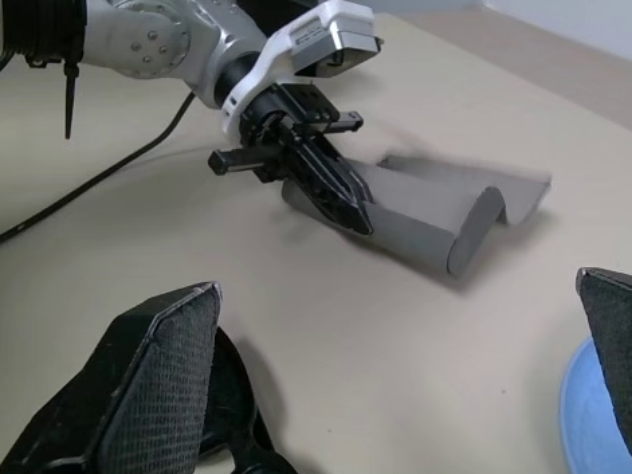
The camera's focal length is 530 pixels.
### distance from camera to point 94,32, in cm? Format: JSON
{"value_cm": 31.3}

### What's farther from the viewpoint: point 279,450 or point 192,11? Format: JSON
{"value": "point 192,11"}

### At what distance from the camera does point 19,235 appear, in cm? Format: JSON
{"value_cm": 37.2}

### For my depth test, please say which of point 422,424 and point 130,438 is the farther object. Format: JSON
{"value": "point 422,424"}

